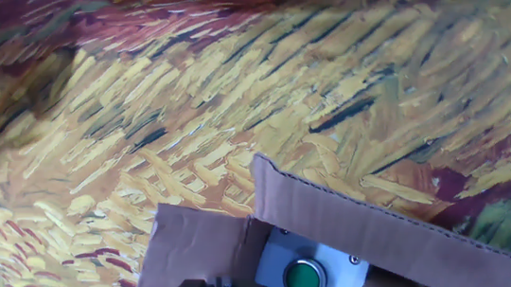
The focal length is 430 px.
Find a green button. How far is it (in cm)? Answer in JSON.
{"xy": [303, 280], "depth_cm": 30.1}
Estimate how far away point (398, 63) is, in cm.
36.4
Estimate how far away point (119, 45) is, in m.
0.470
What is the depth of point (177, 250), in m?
0.255
